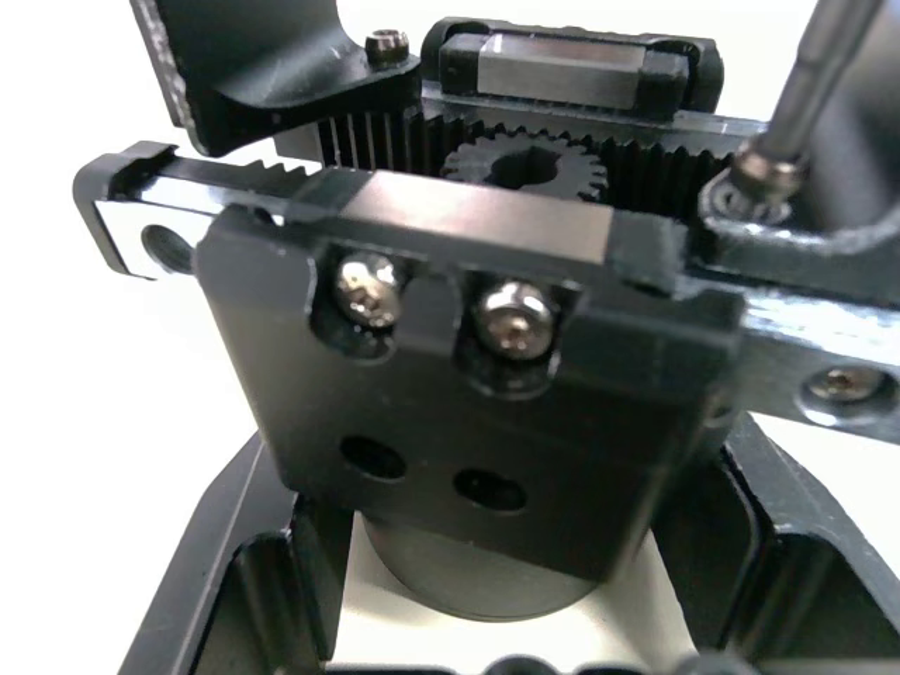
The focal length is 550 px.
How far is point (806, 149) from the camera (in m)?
0.034
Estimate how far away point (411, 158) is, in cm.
6.9
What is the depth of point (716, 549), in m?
0.063
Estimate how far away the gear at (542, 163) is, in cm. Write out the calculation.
Real span ≈ 1.5 cm
Edges: (458, 149), (605, 174)
Apparent span = sqrt((605 - 458)^2 + (174 - 149)^2) = 149 px
Depth = focal length * real span / apparent span = 550 * 1.5 / 149 = 5.5 cm
